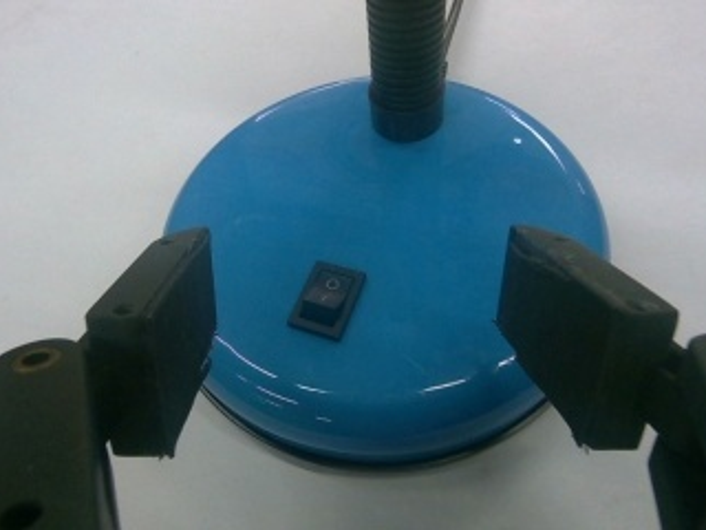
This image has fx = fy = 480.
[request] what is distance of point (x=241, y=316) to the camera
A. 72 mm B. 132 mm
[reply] B. 132 mm
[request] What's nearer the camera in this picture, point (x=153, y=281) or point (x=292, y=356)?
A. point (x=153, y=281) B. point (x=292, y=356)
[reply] A. point (x=153, y=281)
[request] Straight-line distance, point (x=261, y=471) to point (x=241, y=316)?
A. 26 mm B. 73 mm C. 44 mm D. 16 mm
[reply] C. 44 mm
